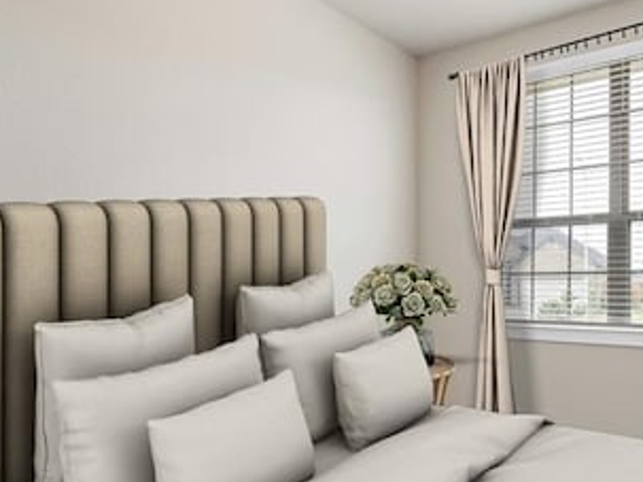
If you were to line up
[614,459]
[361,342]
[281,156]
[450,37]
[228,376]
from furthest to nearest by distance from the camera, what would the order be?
1. [450,37]
2. [281,156]
3. [361,342]
4. [228,376]
5. [614,459]

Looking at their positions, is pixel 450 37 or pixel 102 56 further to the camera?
pixel 450 37

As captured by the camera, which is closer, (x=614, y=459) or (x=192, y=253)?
(x=614, y=459)

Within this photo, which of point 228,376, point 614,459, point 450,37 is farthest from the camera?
point 450,37

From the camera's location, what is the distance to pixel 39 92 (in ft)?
7.41

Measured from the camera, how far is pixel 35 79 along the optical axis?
225cm

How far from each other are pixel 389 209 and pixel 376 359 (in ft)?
5.84

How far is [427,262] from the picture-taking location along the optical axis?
3840 millimetres

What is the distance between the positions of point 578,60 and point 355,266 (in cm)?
178

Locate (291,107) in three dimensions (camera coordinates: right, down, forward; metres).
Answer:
(-0.12, -0.68, 3.10)

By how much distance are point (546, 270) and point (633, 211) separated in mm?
637

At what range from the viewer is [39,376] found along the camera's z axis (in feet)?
5.90

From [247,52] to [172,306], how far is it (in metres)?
1.40

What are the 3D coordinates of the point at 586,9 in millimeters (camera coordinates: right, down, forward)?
(1517, -1328, 3082)

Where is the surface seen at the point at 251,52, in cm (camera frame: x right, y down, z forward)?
(-29, -89, 292)

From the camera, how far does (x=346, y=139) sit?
342 centimetres

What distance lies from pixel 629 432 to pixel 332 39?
276 centimetres

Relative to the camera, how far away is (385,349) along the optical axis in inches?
83.3

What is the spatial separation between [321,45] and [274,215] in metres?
1.11

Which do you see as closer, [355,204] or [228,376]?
[228,376]

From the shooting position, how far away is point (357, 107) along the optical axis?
3.50 metres

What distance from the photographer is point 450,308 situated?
118 inches

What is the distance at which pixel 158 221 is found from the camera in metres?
2.32
